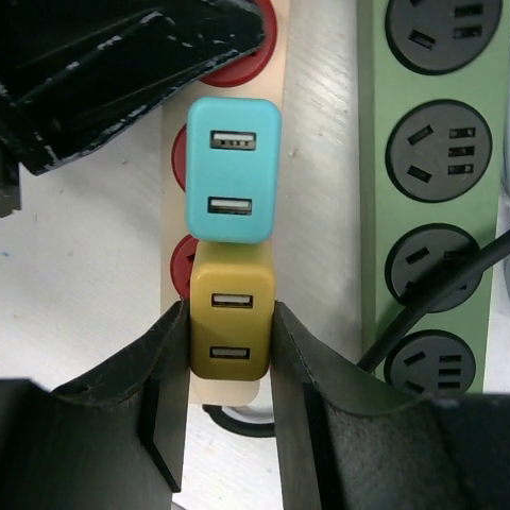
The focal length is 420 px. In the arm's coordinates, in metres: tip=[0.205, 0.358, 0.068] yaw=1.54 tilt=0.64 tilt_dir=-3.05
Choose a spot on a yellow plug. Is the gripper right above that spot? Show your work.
Yellow plug: pixel (234, 275)
Going straight down, the gripper lands at: (242, 269)
Gap right in the picture ~ 0.002 m
Gap up in the picture ~ 0.018 m
Picture right, in the arm's axes = (cos(yaw), sin(yaw)) = (cos(1.54), sin(1.54)) = (0.031, 1.000)
Picture up, in the arm's axes = (-sin(yaw), cos(yaw)) = (-1.000, 0.031)
Move = gap right * picture right + gap up * picture up = 0.002 * (0.031, 1.000) + 0.018 * (-1.000, 0.031) = (-0.018, 0.003) m
Goal = tip + move = (0.205, 0.358) + (-0.018, 0.003) = (0.187, 0.361) m
Distance to move = sqrt((-0.018)**2 + 0.003**2) = 0.018 m
Lined up (within 0.02 m)? 0.018 < 0.02, so yes
